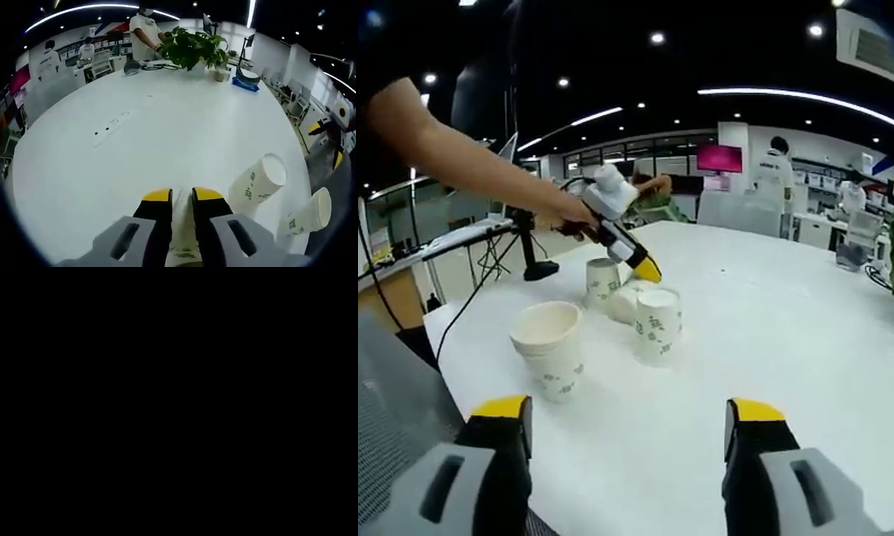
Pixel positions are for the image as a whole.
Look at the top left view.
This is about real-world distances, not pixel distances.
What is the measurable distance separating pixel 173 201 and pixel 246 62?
3.44 meters

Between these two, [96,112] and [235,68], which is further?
[235,68]

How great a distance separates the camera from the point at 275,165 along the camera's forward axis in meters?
0.12

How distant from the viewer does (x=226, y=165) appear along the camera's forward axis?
21.2 centimetres

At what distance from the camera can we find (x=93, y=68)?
1.72 metres

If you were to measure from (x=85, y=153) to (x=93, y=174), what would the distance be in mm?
67

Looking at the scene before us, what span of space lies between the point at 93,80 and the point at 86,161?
2.79 m

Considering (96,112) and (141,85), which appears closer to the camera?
(96,112)

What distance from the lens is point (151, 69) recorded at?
73.4 cm

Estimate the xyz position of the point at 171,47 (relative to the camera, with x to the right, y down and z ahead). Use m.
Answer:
(-0.050, -0.453, 0.496)

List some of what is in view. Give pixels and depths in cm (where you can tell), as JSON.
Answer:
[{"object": "paper cup", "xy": [183, 233], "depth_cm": 12.0}, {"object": "table", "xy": [139, 145], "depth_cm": 23.5}, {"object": "person", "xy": [145, 33]}, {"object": "edge cup", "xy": [308, 214]}, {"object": "plant", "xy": [192, 47], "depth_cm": 44.4}]

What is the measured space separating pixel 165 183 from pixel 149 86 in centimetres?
42.9

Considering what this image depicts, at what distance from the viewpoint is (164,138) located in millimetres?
255

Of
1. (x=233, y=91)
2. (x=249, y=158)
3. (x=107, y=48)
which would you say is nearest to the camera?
(x=249, y=158)

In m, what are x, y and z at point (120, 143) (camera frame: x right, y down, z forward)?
(-0.131, 0.023, 0.232)

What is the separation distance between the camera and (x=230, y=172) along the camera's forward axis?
0.20 m

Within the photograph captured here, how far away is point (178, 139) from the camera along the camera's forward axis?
254mm

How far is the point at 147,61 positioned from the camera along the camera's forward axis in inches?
42.88
